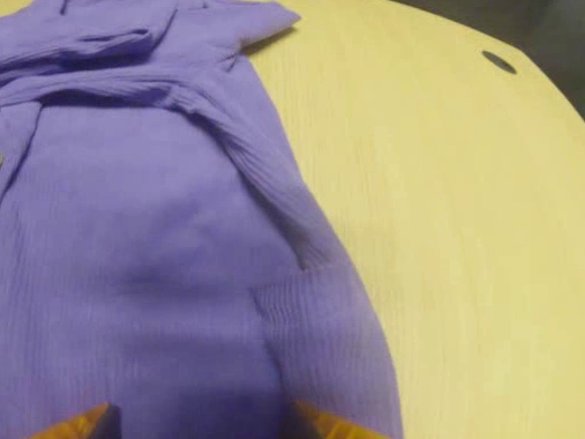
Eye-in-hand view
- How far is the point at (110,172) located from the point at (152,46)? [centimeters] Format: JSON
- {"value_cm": 12.6}
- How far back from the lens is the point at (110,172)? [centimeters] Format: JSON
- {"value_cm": 16.6}
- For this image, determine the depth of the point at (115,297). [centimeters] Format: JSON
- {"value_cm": 13.1}
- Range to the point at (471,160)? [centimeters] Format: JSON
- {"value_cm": 26.4}
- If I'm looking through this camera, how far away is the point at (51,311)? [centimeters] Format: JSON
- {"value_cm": 11.9}
